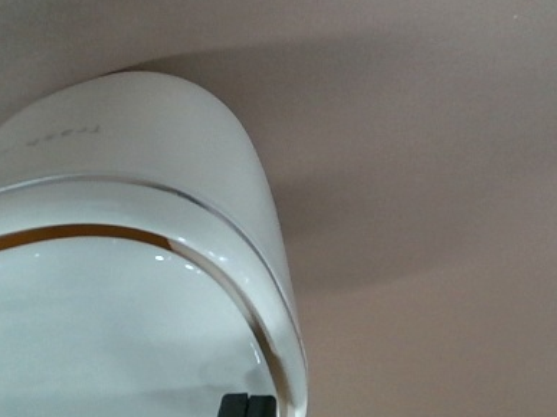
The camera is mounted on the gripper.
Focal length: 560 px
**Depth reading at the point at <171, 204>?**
Somewhere near 14.2cm.

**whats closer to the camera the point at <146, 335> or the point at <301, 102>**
Going with the point at <146, 335>.

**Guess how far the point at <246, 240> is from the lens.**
Around 15.2cm.

